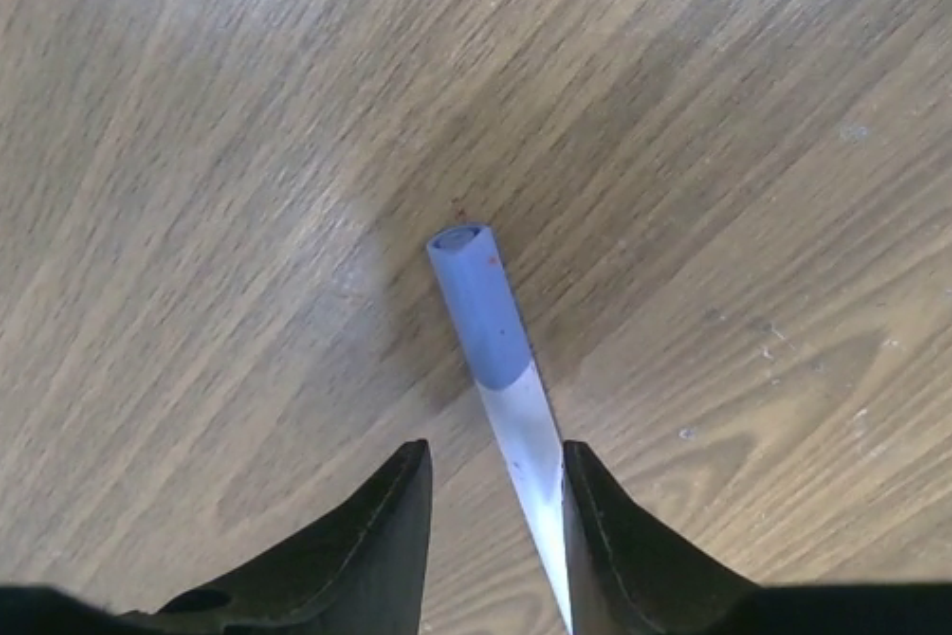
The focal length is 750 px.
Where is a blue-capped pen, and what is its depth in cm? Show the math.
Position in the image: (503, 389)
Edge pixels: (496, 436), (552, 417)
Apparent span = √((552 − 496)² + (436 − 417)²) = 59 px
True span ≈ 1.2 cm
Depth = focal length × true span / apparent span = 750 × 1.2 / 59 = 15.3 cm
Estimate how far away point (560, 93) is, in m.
0.13
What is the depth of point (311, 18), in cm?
12.0
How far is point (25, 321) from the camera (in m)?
0.15
